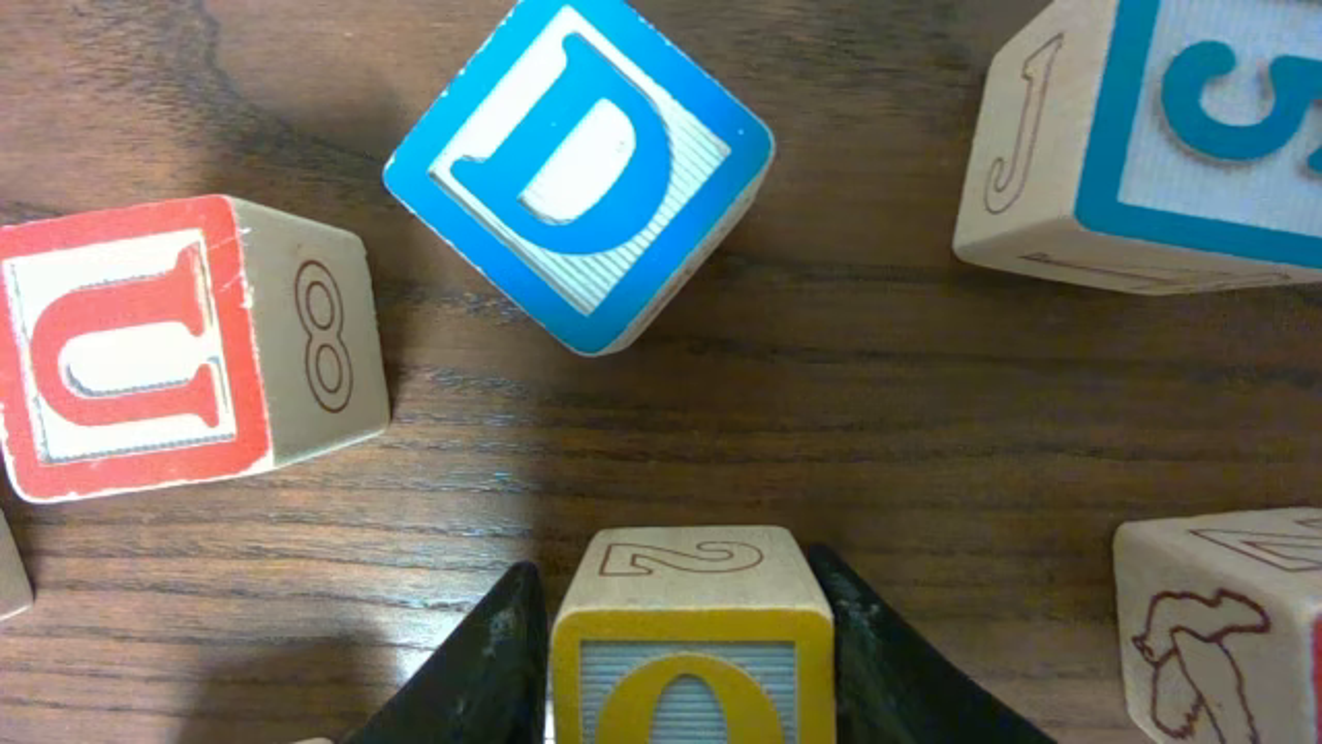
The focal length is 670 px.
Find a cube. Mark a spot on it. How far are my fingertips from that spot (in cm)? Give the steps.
Where the fingertips would meet: pixel (652, 615), depth ≈ 9.5 cm
Cube: pixel (191, 348), depth ≈ 7.1 cm
Ahead = object depth - fingertip depth = 7.1 - 9.5 = -2.4 cm
Right of the fingertips ≈ -4.9 cm
Down from the fingertips ≈ -3.7 cm
Total distance = sqrt(ahead^2 + right^2 + down^2) = sqrt((-2.4)^2 + (-4.9)^2 + (-3.7)^2) = 6.6 cm
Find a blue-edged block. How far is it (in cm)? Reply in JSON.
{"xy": [1145, 182], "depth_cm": 6.6}
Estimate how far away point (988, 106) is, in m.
0.090
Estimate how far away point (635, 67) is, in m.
0.068
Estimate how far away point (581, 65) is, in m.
0.068
